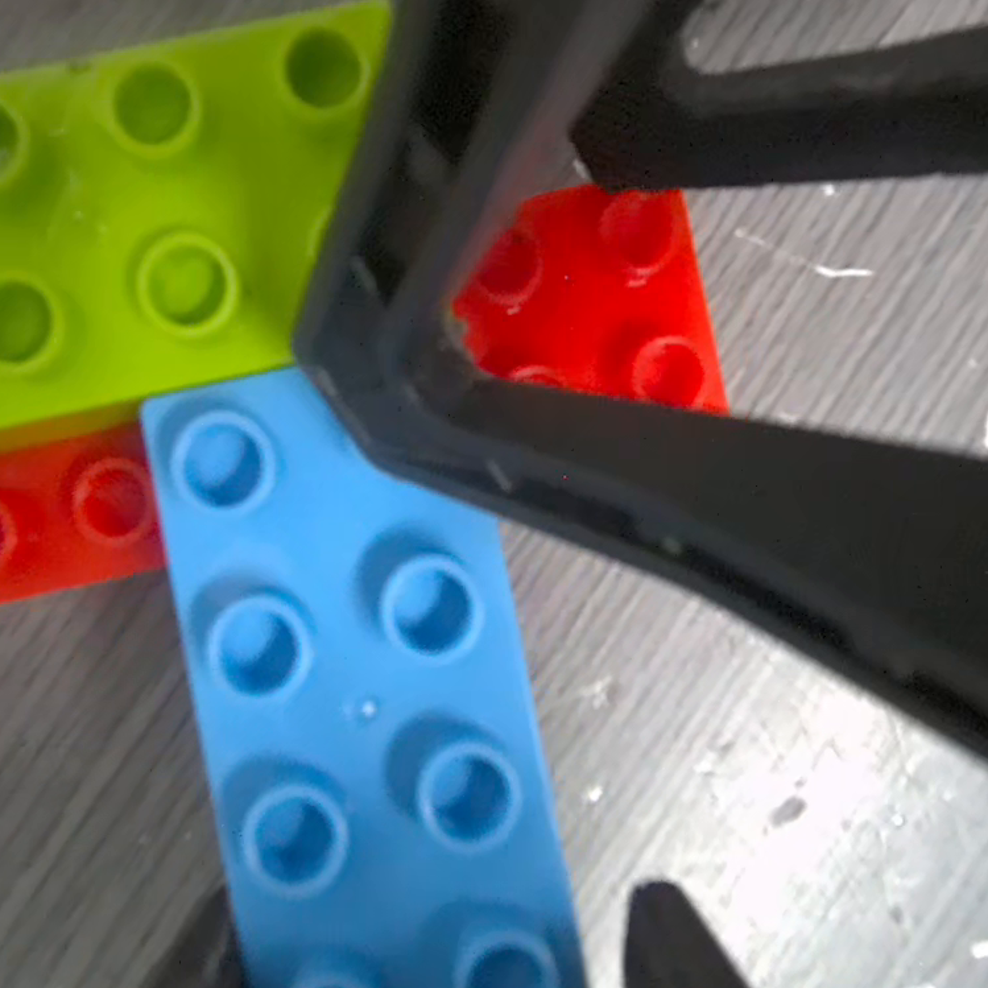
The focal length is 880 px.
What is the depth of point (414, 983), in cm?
7.9
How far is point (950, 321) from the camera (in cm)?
12.7
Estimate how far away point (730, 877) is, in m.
0.122
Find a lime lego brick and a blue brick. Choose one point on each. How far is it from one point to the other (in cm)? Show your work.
Lime lego brick: pixel (42, 242), depth ~ 8.2 cm
Blue brick: pixel (385, 813), depth ~ 8.1 cm
Difference in the image plane ~ 5.9 cm
Depth difference = 8.2 - 8.1 = 0.1 cm
Distance = sqrt(difference in the image plane**2 + depth difference**2) = sqrt(5.9**2 + 0.1**2) = 5.9 cm
